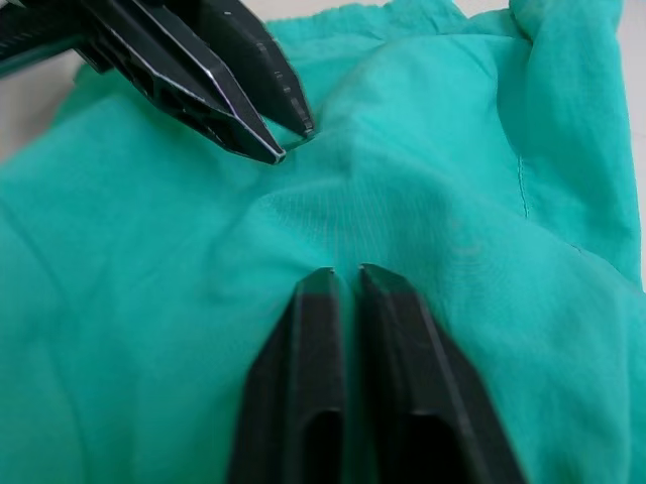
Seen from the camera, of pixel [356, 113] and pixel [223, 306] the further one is pixel [356, 113].
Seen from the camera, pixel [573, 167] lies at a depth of 0.13 m.
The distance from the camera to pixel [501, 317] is 0.08 m.
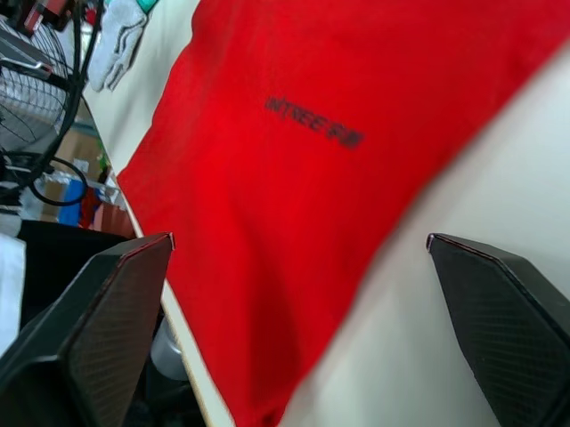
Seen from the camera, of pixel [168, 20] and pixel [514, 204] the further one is pixel [168, 20].
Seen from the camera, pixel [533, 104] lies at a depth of 0.09 m.
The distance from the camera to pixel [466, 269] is 0.08 m.
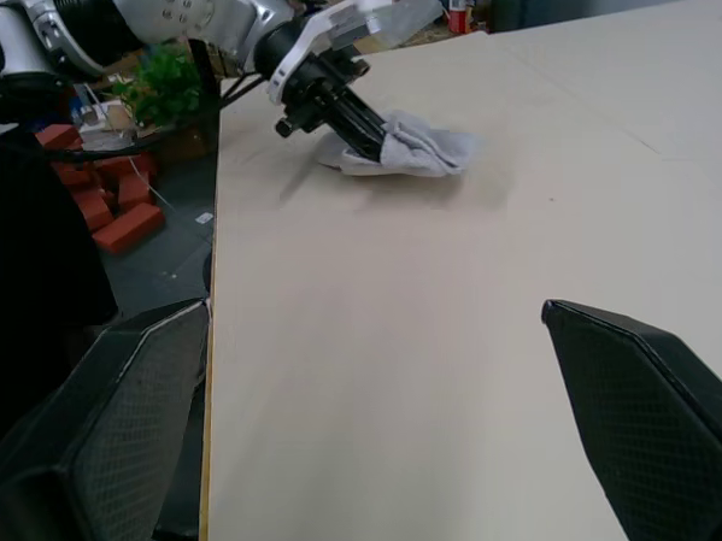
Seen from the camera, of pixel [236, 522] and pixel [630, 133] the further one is pixel [630, 133].
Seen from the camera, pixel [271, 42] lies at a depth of 0.37 m.
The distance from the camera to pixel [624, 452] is 0.08 m.
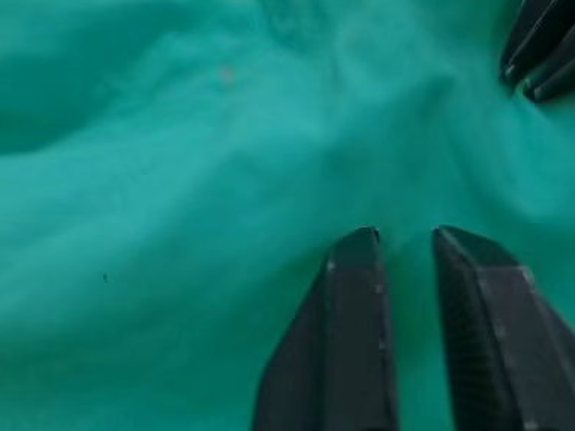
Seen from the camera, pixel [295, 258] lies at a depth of 0.09 m.
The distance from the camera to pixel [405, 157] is 0.11 m.
